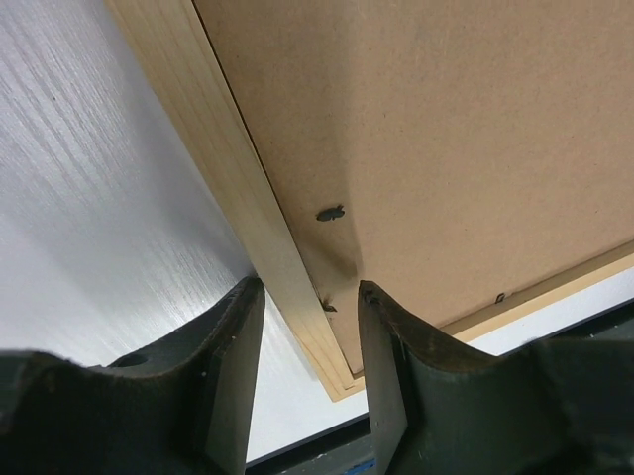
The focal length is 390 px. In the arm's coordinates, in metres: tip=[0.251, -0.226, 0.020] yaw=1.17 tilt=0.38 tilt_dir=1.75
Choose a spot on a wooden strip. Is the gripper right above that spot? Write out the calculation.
Wooden strip: at (163, 32)
Going straight down, the gripper lands at: (309, 287)
Error right in the image: about -0.033 m
Error up in the image: about 0.090 m
Image right, in the arm's axes = (cos(yaw), sin(yaw)) = (cos(1.17), sin(1.17)) = (0.390, 0.921)
Image up, in the arm's axes = (-sin(yaw), cos(yaw)) = (-0.921, 0.390)
Move = error right * image right + error up * image up = -0.033 * (0.390, 0.921) + 0.090 * (-0.921, 0.390) = (-0.096, 0.005) m
New position = tip + move = (0.251, -0.226) + (-0.096, 0.005) = (0.155, -0.221) m
Length of the move = sqrt((-0.096)^2 + 0.005^2) = 0.096 m
Lined up (within 0.02 m)? 0.096 >= 0.02, so no
